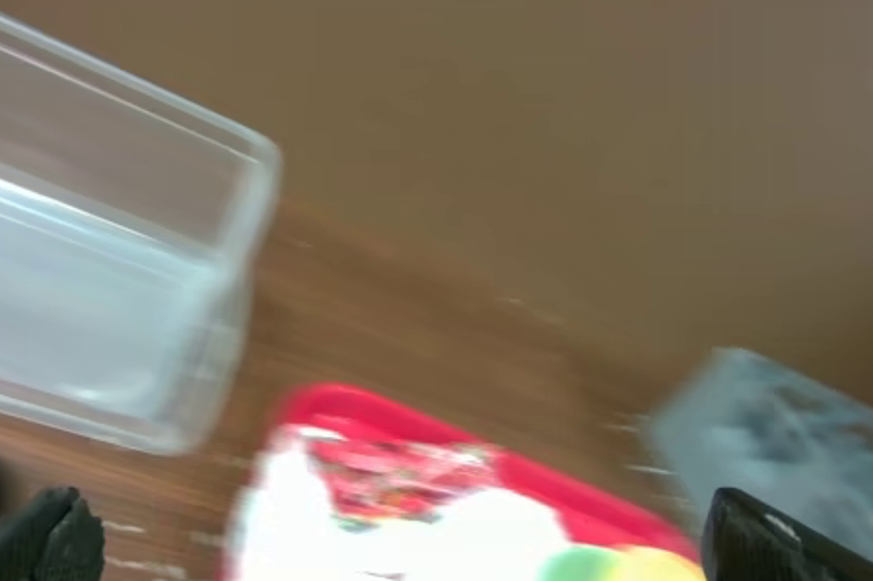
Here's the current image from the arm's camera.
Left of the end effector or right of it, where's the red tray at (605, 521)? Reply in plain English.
The red tray lies to the gripper's right.
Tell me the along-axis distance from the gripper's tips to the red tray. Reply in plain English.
Along the tool axis, the red tray sits beyond the tool tip by 23.9 cm.
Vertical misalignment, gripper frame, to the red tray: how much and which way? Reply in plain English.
In the tool frame, the up-or-down offset from the tool line to the red tray is 24.6 cm down.
